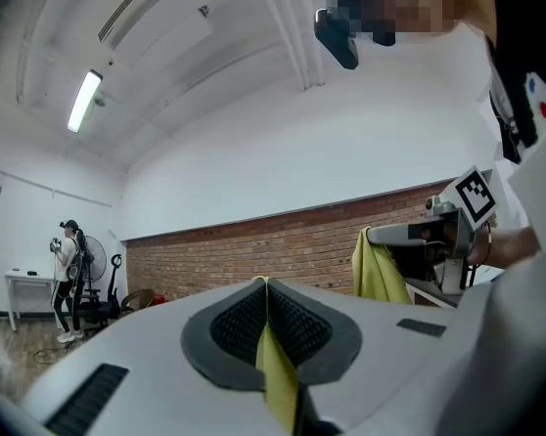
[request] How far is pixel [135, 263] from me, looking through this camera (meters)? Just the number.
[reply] 2.097
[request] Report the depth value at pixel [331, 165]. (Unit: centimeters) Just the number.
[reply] 117.3
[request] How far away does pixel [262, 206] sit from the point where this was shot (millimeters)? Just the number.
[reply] 1304
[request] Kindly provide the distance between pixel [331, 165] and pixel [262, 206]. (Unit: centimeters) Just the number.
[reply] 69.6
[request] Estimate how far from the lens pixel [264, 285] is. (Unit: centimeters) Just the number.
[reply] 10.9
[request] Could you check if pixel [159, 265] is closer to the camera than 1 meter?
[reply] Nope
